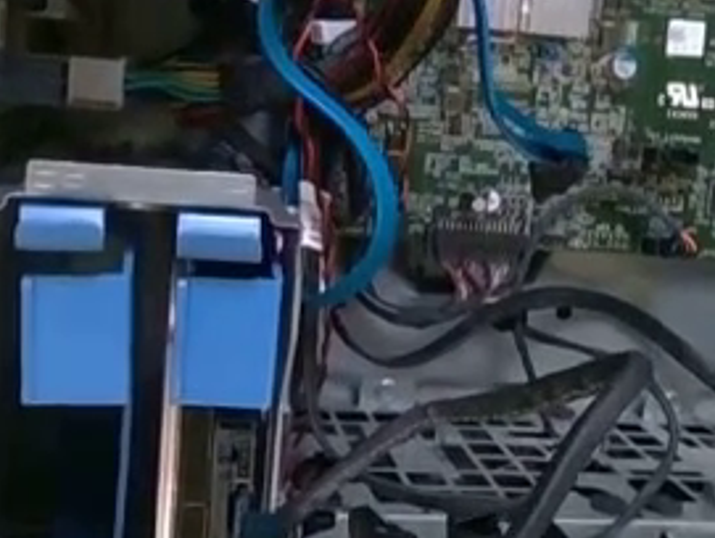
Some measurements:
<question>How much more remote from the camera is pixel (463, 486) than pixel (14, 27) (centimeters)? Roughly is fine.</question>
<answer>About 10 cm</answer>
<question>How much more remote from the camera is pixel (610, 267) than pixel (130, 98) (centimeters)? Roughly is fine.</question>
<answer>About 11 cm</answer>
<question>I'd like the distance from the camera to pixel (660, 98). [centimeters] Roughly is fine.</question>
<answer>About 36 cm</answer>
<question>Guess how far pixel (394, 299) is from the lens. [centimeters] Roughly is fine.</question>
<answer>About 36 cm</answer>
<question>Estimate the true distance between pixel (610, 267) and pixel (660, 98). [centimeters] Roughly is fine.</question>
<answer>About 6 cm</answer>
<question>Estimate the distance between the camera and pixel (705, 386). [centimeters] Roughly is fine.</question>
<answer>About 39 cm</answer>
<question>how far apart pixel (394, 299) and pixel (14, 27)
[centimeters] Roughly is fine.</question>
<answer>About 18 cm</answer>
